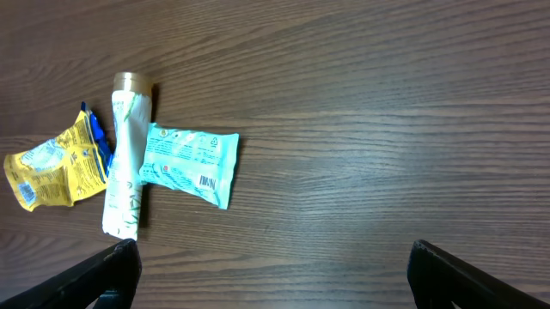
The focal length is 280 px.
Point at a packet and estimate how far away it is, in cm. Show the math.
Pixel: (190, 160)
Endpoints: (183, 191), (194, 131)
Apparent span = sqrt((194 - 183)^2 + (191 - 131)^2) = 61 px
True span ≈ 7.3 cm
Depth = focal length * true span / apparent span = 280 * 7.3 / 61 = 33.5 cm
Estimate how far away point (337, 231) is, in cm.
29.3
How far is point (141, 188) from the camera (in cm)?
35.6
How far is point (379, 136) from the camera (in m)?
0.29
